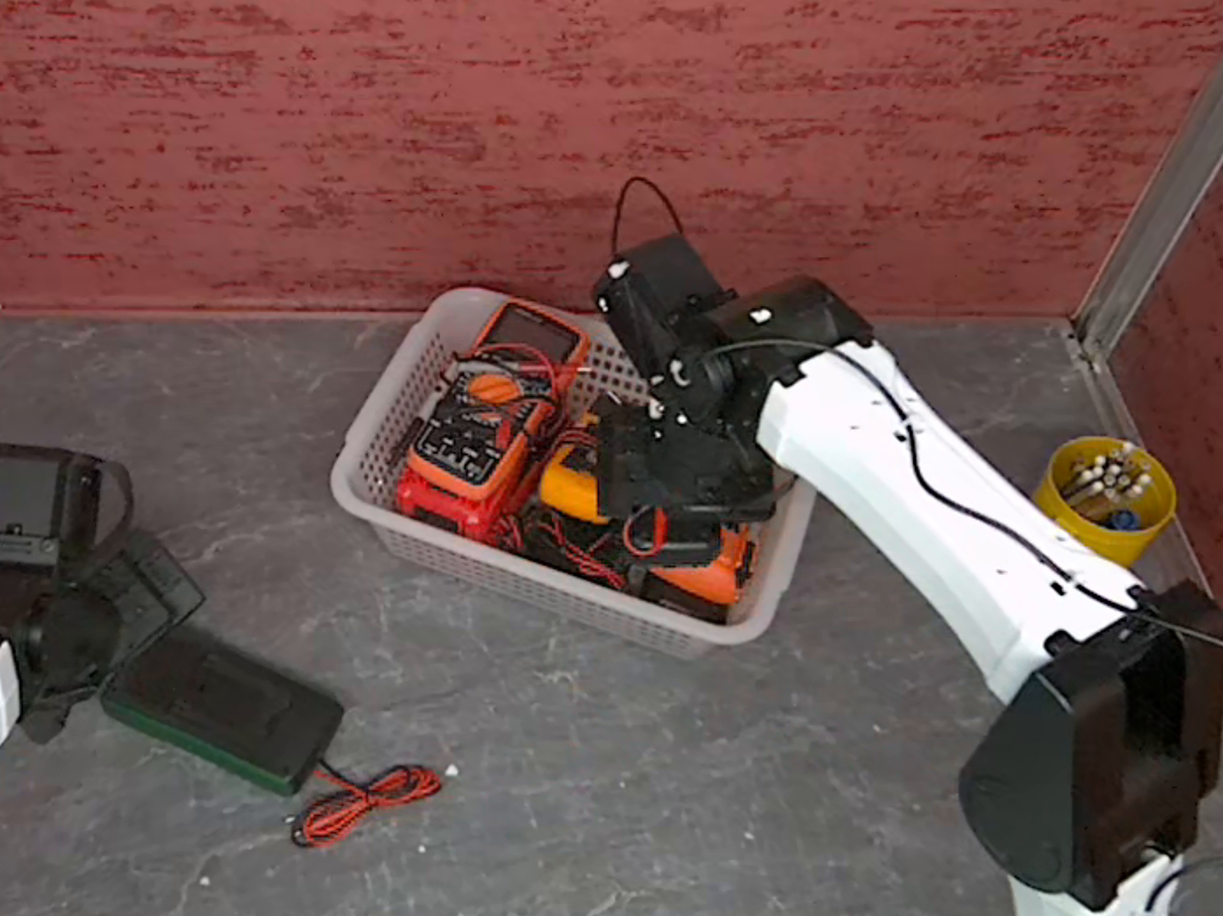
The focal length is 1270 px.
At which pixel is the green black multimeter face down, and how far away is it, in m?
(268, 725), 0.928 m
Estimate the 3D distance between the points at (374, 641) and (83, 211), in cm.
49.3
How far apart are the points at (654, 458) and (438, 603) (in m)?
0.31
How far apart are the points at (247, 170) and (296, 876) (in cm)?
60.2
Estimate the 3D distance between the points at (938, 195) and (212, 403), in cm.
69.4
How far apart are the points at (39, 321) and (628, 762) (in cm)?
69.7
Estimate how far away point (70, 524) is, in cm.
69.5
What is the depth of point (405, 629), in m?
1.02
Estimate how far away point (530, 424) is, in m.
0.98
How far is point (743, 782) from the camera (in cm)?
94.0
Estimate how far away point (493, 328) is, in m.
1.02
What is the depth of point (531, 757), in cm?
94.7
